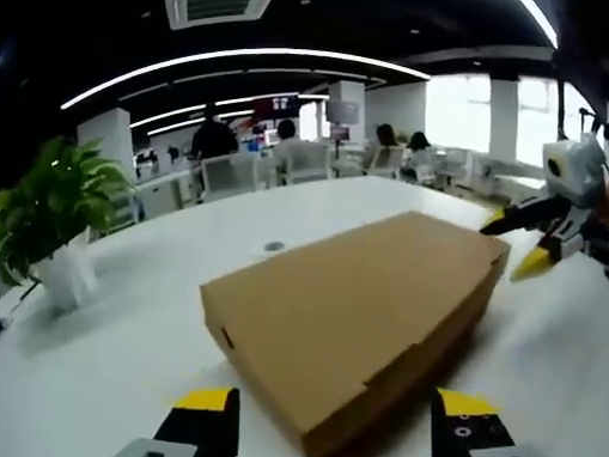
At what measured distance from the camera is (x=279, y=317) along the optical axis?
15.5 cm

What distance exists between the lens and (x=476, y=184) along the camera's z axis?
3.748m

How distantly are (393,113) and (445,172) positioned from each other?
244.8 cm

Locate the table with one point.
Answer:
(96, 355)

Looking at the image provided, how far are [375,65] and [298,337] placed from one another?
5.686 meters

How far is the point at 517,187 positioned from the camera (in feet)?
5.062

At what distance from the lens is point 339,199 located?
79.6cm

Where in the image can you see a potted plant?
[54, 230]

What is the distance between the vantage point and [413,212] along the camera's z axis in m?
0.333

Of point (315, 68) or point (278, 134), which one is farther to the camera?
point (315, 68)

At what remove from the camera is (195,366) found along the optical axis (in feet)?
0.737

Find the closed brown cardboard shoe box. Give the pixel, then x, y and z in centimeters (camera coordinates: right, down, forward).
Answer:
[353,308], at (3.2, 5.2, 15.8)

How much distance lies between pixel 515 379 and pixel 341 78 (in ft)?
21.101

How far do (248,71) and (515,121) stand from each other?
499.6cm

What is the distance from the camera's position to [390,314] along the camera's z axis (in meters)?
0.149

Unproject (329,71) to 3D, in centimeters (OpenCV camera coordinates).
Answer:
(41.2, -349.2, 476.6)

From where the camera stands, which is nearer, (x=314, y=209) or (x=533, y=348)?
(x=533, y=348)

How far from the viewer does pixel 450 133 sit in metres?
4.266

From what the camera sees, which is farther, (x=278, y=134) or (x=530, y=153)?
(x=530, y=153)

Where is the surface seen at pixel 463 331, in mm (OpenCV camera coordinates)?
(162, 101, 205)
